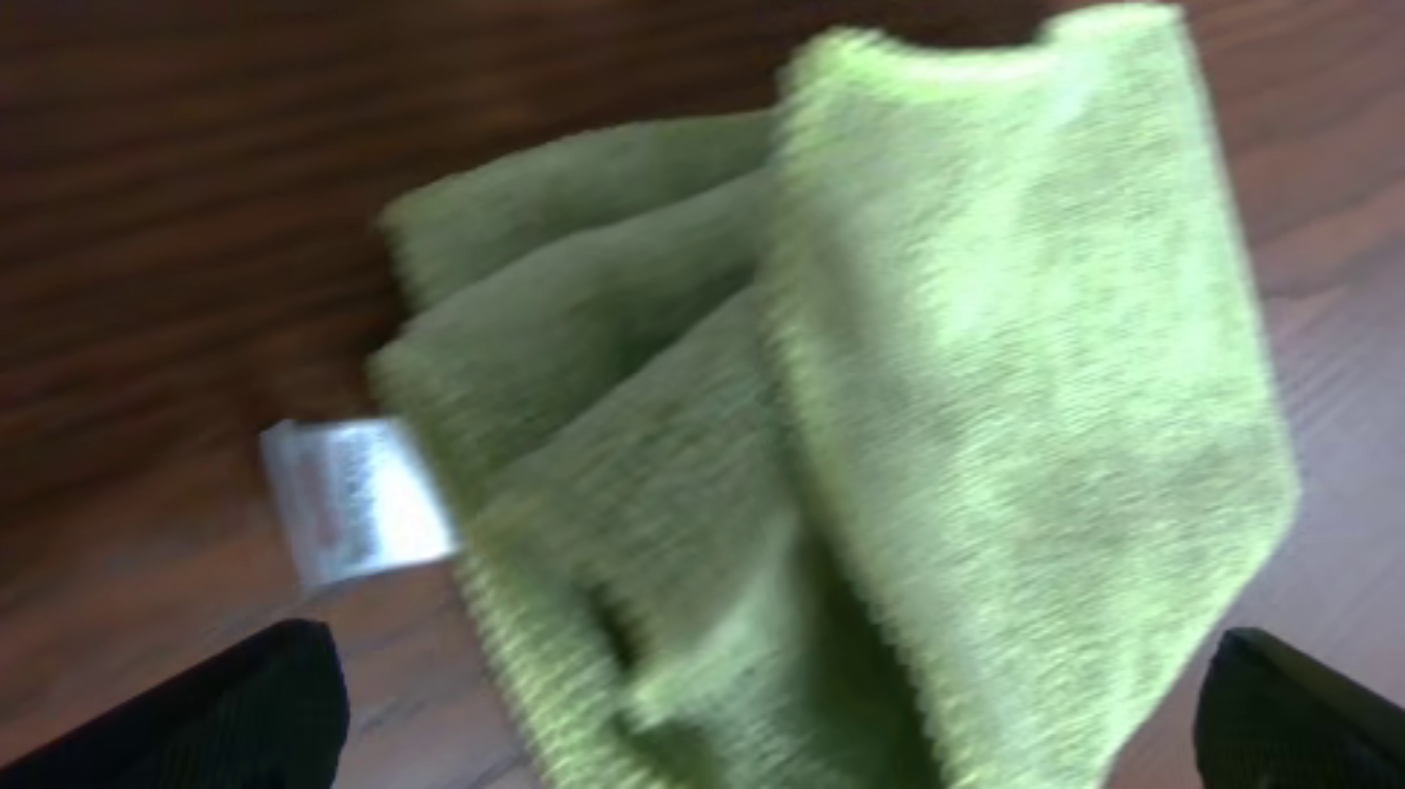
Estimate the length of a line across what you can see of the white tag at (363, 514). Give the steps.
Actual size ≈ 2.2 cm
Endpoints: (343, 424), (376, 570)
Size in pixels = sqrt((376 - 343)^2 + (570 - 424)^2) = 150 px
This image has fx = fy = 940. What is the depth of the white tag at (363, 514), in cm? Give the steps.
Distance from the camera = focal length * actual size / size in pixels = 940 * 2.2 / 150 = 13.8 cm
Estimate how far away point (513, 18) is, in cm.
15.2
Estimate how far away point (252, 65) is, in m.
0.13
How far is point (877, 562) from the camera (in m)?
0.12
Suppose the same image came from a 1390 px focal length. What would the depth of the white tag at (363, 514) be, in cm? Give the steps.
Distance from the camera = focal length * actual size / size in pixels = 1390 * 2.2 / 150 = 20.4 cm
